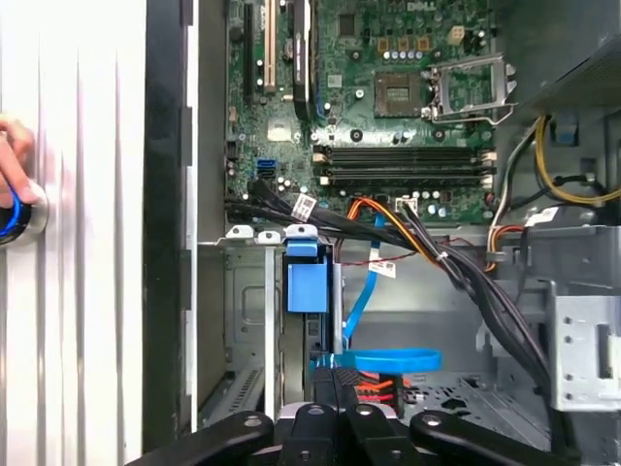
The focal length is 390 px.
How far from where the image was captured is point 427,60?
0.351 metres

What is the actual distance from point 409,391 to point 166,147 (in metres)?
0.283

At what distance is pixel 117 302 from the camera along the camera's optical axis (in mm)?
376

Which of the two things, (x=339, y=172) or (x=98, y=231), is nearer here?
(x=339, y=172)

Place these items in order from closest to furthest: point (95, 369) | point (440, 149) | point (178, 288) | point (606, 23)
point (178, 288)
point (606, 23)
point (440, 149)
point (95, 369)

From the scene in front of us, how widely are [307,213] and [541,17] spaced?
8.95 inches

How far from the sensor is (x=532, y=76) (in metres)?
0.297

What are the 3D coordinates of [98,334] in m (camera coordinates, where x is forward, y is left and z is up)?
(0.376, 0.206, -0.096)

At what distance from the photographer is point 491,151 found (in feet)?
1.079

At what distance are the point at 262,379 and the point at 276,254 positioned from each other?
0.507 ft

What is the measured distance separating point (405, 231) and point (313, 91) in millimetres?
134

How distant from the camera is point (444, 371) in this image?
14.15 inches

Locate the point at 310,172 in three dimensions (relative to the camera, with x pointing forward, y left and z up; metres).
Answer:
(0.351, -0.002, 0.059)

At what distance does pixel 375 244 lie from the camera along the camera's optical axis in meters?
0.307

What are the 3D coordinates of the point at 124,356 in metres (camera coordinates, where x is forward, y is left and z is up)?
(0.375, 0.180, -0.117)

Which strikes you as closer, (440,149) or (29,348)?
(440,149)

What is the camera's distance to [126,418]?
37.4cm

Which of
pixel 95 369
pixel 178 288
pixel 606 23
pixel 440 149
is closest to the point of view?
pixel 178 288

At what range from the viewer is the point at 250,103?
13.91 inches

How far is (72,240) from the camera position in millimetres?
379

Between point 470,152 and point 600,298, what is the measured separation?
17.6 cm

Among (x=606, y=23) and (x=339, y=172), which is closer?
(x=606, y=23)

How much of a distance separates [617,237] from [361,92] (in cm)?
22.9
